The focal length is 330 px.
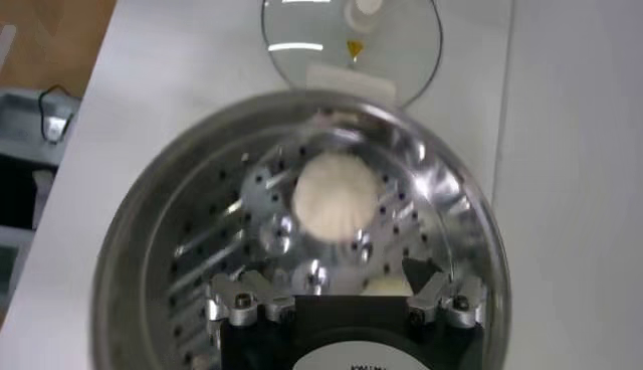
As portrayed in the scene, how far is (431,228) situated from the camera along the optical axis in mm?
319

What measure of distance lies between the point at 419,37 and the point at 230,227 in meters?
0.44

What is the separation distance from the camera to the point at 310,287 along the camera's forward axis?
0.30 meters

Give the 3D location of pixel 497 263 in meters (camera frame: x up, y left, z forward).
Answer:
(-0.060, -0.134, 0.253)

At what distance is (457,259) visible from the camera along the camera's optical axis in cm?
28.7

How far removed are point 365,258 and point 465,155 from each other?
0.984 feet

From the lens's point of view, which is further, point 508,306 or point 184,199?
point 184,199

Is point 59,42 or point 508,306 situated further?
point 59,42

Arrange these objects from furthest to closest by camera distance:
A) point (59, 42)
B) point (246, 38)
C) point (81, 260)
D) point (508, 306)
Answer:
1. point (59, 42)
2. point (246, 38)
3. point (81, 260)
4. point (508, 306)

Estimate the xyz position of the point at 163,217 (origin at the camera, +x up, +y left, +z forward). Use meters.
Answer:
(-0.027, 0.138, 0.280)

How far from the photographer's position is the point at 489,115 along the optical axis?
534mm

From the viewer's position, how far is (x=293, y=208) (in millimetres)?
306

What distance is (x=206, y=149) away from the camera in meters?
0.27

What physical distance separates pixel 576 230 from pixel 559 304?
0.12 meters

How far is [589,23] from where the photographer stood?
60.2cm

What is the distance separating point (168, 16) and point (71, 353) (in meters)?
0.46

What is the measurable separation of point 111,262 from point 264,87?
33.3 cm

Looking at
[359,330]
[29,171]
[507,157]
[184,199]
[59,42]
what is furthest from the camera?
[59,42]

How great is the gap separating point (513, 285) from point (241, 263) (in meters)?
0.42

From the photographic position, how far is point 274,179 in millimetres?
307

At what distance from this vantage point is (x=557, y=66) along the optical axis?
0.57 metres

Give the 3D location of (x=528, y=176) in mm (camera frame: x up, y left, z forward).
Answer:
(16, -331, 530)

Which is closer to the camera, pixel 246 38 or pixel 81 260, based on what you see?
pixel 81 260
